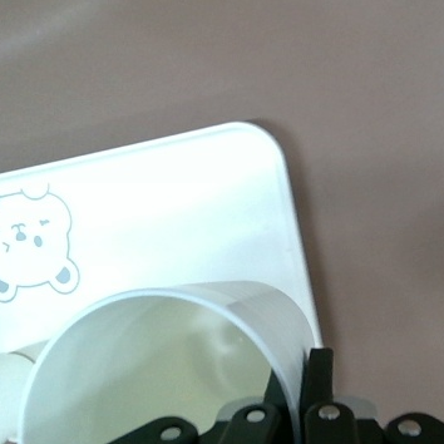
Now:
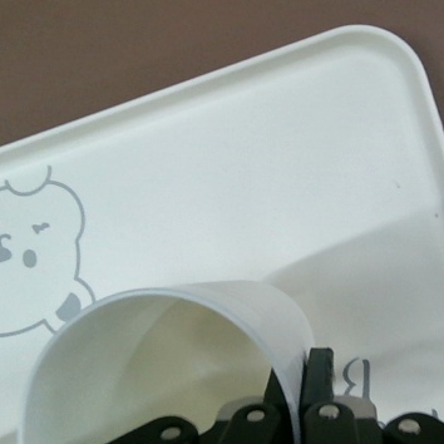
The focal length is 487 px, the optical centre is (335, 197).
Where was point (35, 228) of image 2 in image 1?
[41, 222]
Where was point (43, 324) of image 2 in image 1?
[47, 283]
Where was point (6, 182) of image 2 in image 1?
[21, 189]
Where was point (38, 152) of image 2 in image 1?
[40, 173]
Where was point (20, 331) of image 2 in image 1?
[34, 285]
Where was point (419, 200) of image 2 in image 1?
[277, 238]
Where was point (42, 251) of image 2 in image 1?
[45, 237]
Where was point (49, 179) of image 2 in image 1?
[48, 192]
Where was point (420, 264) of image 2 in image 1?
[275, 277]
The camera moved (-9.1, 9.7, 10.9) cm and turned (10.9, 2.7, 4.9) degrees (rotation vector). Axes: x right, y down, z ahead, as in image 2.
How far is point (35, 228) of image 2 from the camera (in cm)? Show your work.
Match in image 1: (41, 222)
Lens distortion: small
Without the rotation = (41, 222) rotated by (-10.9, -2.7, -4.9) degrees = (5, 347)
Shift in y = 347 - 228 = 119 px
Pixels from centre = 347 - 197 = 150 px
Depth = (focal length * move down - pixels from centre * move ahead) / shift = (487 * 9.7 - 150 * 10.9) / 119 = (4723.9 - 1635) / 119 = 3088.9 / 119 = 26.0 cm
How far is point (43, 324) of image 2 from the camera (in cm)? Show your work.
Match in image 1: (47, 283)
Lens distortion: small
Without the rotation = (47, 283) rotated by (-10.9, -2.7, -4.9) degrees = (10, 416)
Shift in y = 416 - 324 = 92 px
Pixels from centre = 416 - 197 = 219 px
Depth = (focal length * move down - pixels from centre * move ahead) / shift = (487 * 9.7 - 219 * 10.9) / 92 = (4723.9 - 2387.1) / 92 = 2336.8 / 92 = 25.4 cm
